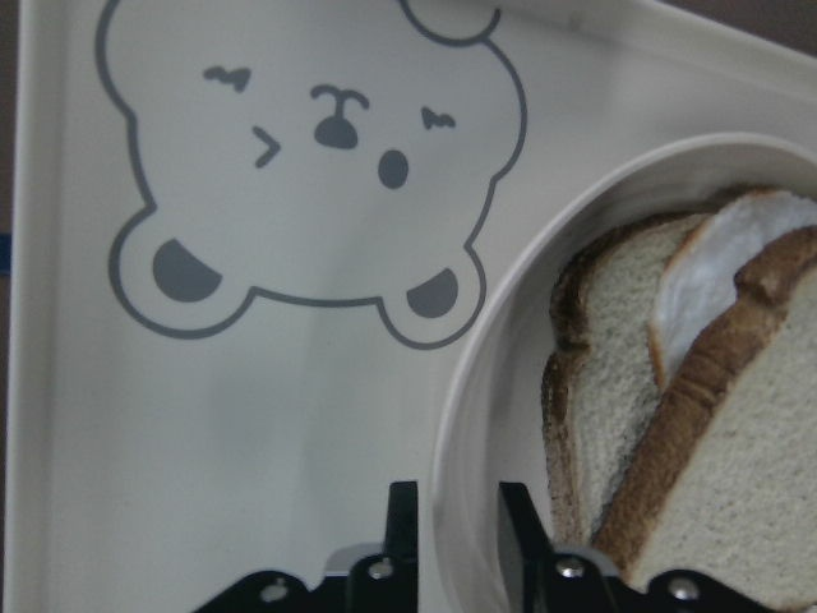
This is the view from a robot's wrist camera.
The gripper's remaining advance to be level with the bread at [752, 485] is 0.036 m.
The sideways correction needed to align the end effector with the bread at [752, 485] is 0.100 m right.
